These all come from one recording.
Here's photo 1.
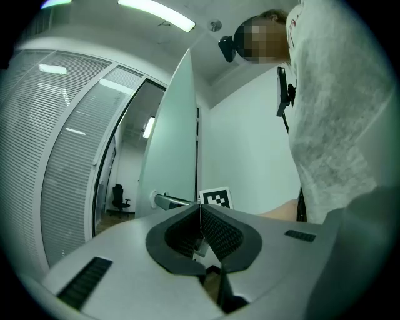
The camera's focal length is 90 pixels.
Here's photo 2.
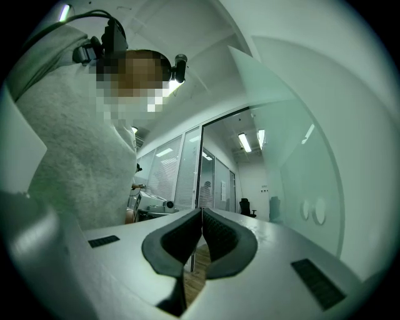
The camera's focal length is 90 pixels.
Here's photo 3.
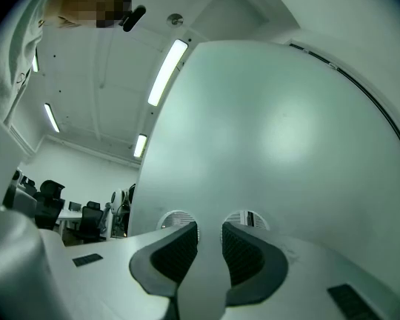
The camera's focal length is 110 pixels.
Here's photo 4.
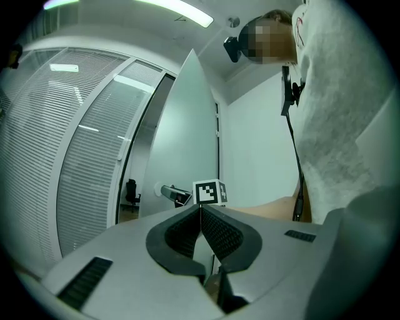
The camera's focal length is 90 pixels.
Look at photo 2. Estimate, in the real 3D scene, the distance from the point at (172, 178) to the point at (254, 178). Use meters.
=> 3.894 meters
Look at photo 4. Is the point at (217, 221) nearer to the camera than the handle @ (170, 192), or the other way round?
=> the point at (217, 221)
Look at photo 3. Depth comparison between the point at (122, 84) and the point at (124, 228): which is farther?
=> the point at (122, 84)
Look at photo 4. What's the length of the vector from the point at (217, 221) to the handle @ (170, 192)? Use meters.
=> 0.212 meters
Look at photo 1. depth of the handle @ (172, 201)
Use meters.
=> 0.201 meters
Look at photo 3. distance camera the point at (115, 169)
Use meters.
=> 3.837 meters
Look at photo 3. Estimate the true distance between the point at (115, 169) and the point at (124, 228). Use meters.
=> 3.248 meters
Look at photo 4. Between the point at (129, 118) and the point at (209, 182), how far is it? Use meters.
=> 0.755 meters
